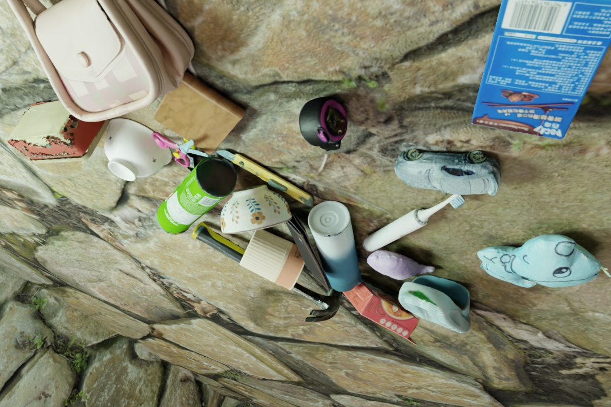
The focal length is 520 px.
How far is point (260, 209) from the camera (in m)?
0.788
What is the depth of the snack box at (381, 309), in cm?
95.0
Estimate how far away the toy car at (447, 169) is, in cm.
61.4
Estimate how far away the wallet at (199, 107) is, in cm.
70.8
